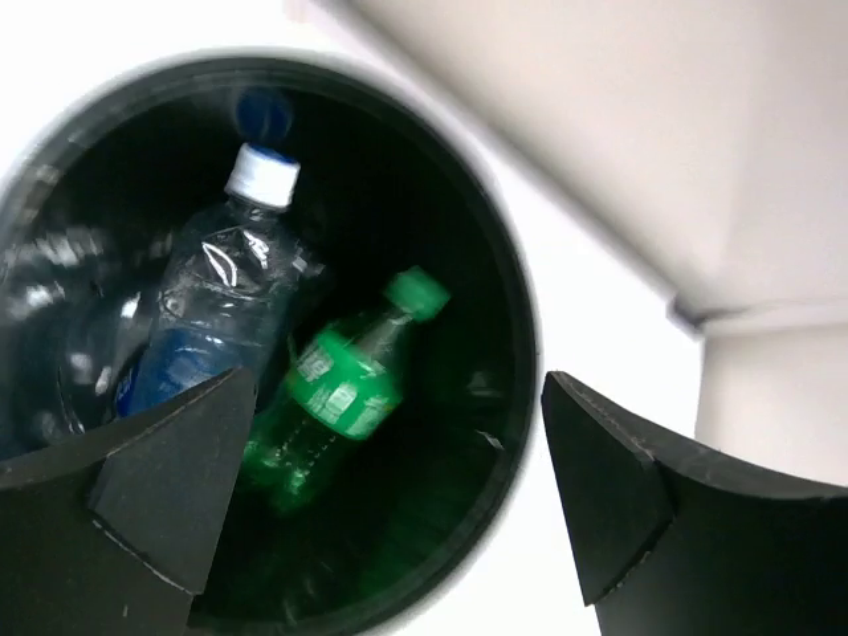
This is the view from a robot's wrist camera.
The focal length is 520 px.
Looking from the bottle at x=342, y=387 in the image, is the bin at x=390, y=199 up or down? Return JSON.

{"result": "up"}

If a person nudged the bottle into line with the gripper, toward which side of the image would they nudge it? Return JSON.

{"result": "right"}

